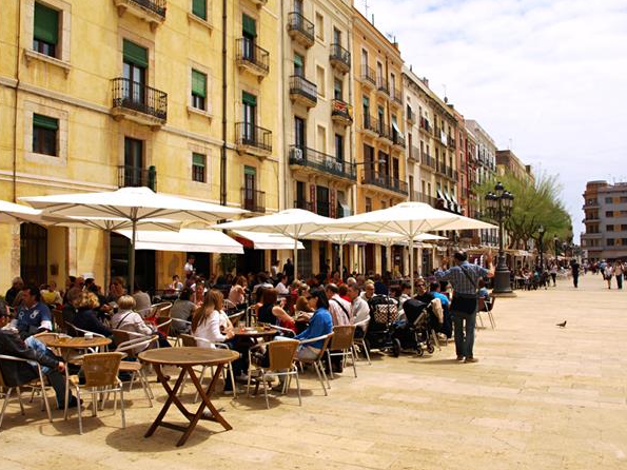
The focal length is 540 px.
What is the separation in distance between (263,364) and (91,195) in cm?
367

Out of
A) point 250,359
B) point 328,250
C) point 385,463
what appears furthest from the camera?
point 328,250

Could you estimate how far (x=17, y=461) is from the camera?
413 cm

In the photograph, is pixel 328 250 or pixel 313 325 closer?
pixel 313 325

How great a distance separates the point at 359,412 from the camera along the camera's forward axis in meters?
5.43

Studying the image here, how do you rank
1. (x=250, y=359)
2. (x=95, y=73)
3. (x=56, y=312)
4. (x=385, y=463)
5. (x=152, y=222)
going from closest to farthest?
1. (x=385, y=463)
2. (x=250, y=359)
3. (x=56, y=312)
4. (x=152, y=222)
5. (x=95, y=73)

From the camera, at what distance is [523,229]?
4000 cm

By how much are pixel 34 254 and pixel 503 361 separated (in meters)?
12.4

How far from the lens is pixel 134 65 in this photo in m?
17.3

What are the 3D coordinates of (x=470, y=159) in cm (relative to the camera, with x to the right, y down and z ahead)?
(1616, -775, 5504)

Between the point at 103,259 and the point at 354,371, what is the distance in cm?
1120

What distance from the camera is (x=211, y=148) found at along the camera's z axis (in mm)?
20002

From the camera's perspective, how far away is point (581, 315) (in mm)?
15193

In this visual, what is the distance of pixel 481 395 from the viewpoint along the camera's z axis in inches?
239

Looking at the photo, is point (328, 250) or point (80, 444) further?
point (328, 250)

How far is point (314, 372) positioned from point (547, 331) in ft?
21.6

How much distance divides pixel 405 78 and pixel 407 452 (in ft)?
120

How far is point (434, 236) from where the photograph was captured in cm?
1566

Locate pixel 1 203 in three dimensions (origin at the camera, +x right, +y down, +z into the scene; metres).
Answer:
(-4.70, -0.47, 8.18)

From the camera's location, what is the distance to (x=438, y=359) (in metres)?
8.44

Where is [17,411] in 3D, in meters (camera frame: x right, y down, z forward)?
(-3.04, 1.81, 5.52)

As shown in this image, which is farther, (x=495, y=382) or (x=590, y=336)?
(x=590, y=336)

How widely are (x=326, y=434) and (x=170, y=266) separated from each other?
1438 centimetres
